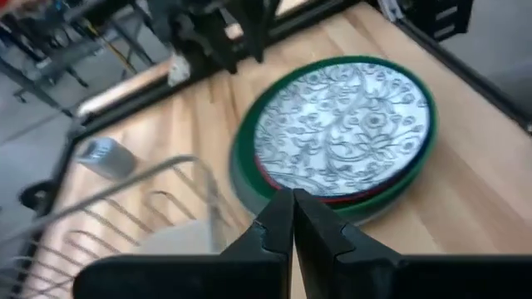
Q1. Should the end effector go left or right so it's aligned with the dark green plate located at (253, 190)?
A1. left

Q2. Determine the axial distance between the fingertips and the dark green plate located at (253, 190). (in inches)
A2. 7.5 in

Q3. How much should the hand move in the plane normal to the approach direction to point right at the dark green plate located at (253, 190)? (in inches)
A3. left by 1.1 in / down by 3.9 in

